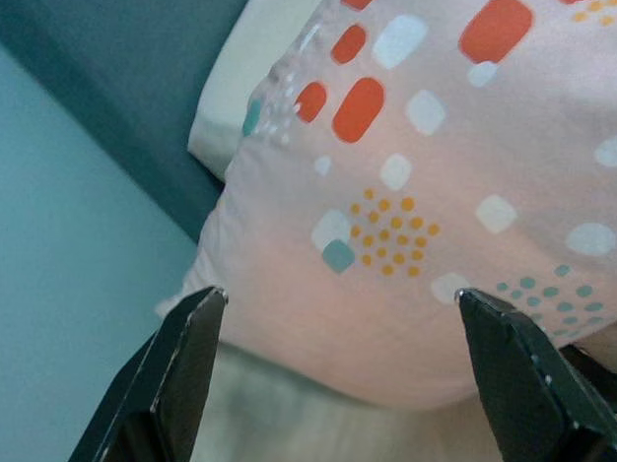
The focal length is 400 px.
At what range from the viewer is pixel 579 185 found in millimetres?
186

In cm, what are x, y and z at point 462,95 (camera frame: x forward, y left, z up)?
(20.4, -7.9, 7.0)

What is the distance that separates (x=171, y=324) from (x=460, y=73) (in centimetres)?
19.0

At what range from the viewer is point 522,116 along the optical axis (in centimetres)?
19.0

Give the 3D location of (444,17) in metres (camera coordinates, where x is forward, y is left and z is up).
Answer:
(0.209, -0.071, 0.112)

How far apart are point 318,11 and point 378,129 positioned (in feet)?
0.359

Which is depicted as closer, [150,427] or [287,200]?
[150,427]

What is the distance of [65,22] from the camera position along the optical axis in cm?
32.9

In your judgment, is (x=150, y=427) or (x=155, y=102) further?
(x=155, y=102)

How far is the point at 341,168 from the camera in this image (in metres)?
0.234

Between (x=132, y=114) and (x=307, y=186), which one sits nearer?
(x=307, y=186)

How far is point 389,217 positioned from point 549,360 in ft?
0.510

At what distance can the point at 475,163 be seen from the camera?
7.96 inches

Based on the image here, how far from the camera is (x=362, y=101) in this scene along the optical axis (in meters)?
0.225

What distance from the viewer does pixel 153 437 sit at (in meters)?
0.071

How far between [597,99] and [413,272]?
0.121 meters

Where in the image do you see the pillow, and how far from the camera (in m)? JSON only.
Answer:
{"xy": [436, 192], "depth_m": 0.213}

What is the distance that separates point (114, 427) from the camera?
65 mm
